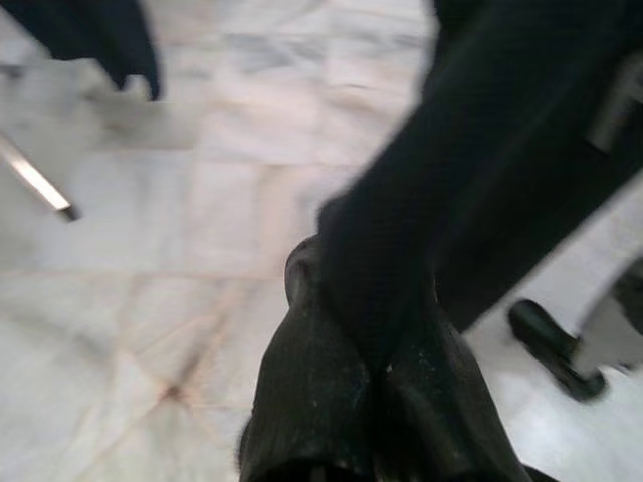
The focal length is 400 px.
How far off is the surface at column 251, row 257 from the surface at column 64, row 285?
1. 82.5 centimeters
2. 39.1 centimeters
2
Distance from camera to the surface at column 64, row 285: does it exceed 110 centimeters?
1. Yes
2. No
2
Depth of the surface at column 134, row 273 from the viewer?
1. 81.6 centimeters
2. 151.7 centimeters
1
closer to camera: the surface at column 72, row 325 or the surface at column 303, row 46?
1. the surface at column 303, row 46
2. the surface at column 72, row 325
2
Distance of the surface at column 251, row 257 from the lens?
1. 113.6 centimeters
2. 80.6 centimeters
2
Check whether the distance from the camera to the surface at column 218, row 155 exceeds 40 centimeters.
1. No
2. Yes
2
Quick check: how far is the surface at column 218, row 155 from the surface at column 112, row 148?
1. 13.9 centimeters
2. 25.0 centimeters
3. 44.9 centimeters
2
